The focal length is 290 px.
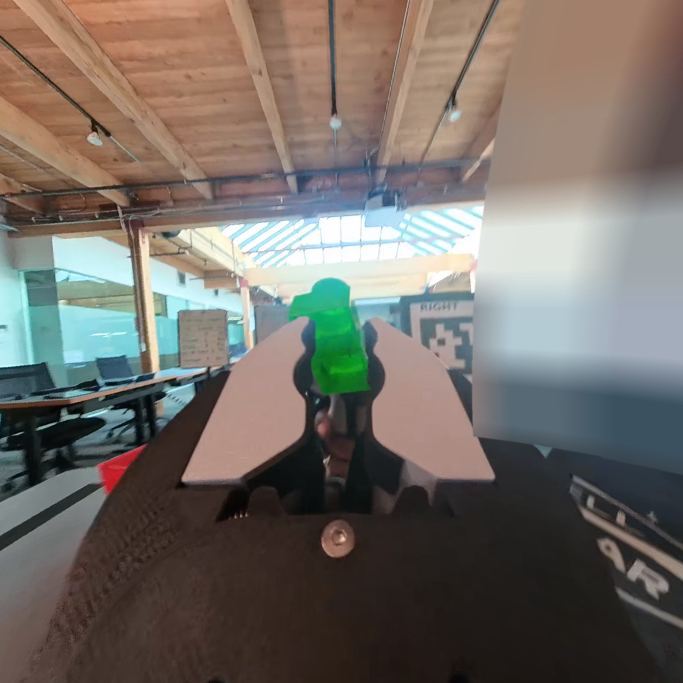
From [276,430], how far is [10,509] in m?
0.864

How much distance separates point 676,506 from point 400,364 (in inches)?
9.82

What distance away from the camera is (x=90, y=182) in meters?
3.554

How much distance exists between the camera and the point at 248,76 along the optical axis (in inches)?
101.82

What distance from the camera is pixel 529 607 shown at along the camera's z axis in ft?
0.137

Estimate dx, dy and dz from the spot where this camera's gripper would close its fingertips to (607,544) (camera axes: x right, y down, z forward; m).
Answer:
(0.208, 0.168, 0.080)

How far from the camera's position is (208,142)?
3418mm

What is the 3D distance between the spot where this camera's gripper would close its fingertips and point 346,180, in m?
4.690

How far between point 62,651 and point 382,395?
73mm

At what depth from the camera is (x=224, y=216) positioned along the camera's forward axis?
14.171ft

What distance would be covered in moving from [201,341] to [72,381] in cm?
467.4

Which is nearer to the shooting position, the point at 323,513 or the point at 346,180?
the point at 323,513

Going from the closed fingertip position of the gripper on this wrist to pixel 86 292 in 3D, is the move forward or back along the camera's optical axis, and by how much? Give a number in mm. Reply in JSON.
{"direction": "forward", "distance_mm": 4803}

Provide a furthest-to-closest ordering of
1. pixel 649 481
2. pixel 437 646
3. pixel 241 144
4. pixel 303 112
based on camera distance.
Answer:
1. pixel 241 144
2. pixel 303 112
3. pixel 649 481
4. pixel 437 646

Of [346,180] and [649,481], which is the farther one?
[346,180]

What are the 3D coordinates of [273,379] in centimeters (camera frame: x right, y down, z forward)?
(-2.1, 1.2, 8.9)

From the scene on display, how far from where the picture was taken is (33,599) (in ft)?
1.142

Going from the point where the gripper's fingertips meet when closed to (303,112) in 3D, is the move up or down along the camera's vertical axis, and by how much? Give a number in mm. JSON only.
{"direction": "up", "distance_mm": 2424}

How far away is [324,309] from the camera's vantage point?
0.443 feet

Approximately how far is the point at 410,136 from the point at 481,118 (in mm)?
816

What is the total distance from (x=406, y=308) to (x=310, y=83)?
3.098 m

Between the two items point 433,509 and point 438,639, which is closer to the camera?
point 438,639

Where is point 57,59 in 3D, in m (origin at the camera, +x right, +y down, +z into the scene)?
(-2.316, -2.298, 2.336)

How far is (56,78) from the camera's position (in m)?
2.502

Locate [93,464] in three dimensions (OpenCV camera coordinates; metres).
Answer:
(-2.277, 1.130, 2.626)

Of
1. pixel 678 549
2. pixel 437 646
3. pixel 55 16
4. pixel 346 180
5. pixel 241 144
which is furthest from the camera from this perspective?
pixel 346 180

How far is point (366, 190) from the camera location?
4.269 meters
